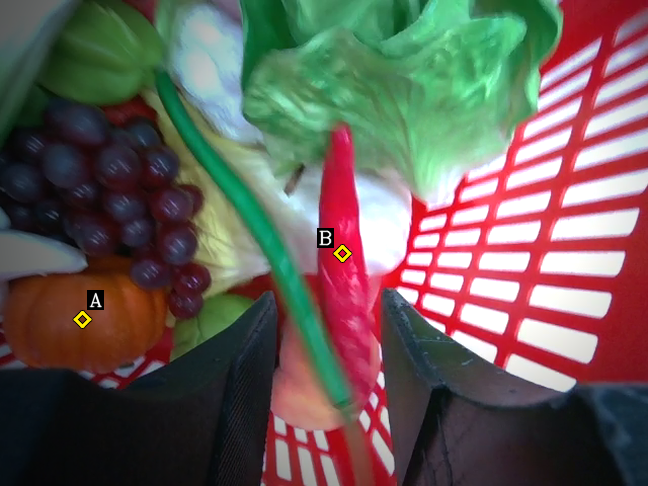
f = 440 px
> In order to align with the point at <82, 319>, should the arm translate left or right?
left
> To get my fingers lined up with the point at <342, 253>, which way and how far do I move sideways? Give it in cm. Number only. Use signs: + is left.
-0.5
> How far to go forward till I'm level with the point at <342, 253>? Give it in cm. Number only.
3.3
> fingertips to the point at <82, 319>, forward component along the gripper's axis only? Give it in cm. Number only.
2.8
